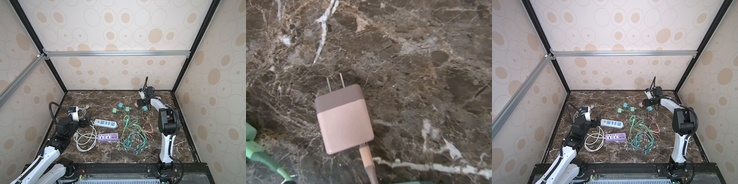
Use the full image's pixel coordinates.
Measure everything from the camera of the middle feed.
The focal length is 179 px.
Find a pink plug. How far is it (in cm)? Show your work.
Pixel: (345, 123)
Endpoints: (319, 125), (368, 112)
Size in the image = sqrt((368 - 319)**2 + (125 - 112)**2) = 51 px
Physical size ~ 4.1 cm
Depth = focal length * physical size / size in the image = 179 * 4.1 / 51 = 14.4 cm
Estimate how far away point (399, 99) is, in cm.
17.2
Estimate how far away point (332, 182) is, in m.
0.163
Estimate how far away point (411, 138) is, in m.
0.166
